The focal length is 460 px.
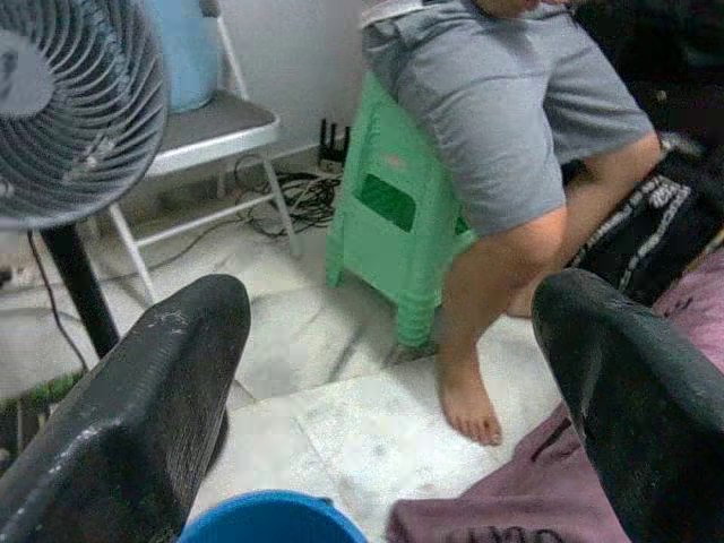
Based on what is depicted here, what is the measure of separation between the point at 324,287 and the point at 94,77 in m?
0.835

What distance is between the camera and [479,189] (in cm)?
68.5

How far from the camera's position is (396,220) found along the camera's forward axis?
102.1 cm

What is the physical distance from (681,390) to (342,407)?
929 mm

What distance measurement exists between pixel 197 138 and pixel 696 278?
0.998 meters

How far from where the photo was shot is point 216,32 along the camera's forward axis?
1143mm

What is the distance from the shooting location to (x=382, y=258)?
105.6 cm

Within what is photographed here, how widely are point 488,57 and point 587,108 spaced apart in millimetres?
291

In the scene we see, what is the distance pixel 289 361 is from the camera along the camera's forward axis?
1019 mm

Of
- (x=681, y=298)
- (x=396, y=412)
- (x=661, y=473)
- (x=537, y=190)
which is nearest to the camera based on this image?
(x=661, y=473)

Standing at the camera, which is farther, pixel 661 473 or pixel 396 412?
pixel 396 412

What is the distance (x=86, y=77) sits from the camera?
407 millimetres

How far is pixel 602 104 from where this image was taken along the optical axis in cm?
85.6

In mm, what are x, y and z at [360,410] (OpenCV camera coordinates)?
(-12, 286, 948)

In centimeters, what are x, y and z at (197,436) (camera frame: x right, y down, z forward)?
(-2.8, 2.7, 7.6)

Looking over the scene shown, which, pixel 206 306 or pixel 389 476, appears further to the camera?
pixel 389 476

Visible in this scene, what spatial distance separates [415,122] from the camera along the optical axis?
78.1 cm

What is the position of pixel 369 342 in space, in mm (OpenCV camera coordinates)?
(8, 166, 1087)

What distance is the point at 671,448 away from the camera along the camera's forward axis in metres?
0.062

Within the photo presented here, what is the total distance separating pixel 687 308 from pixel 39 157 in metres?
0.906

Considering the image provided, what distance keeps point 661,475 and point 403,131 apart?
0.905 m

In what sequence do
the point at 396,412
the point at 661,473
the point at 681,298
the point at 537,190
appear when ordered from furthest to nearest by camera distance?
the point at 396,412 > the point at 681,298 > the point at 537,190 > the point at 661,473

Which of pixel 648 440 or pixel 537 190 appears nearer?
pixel 648 440
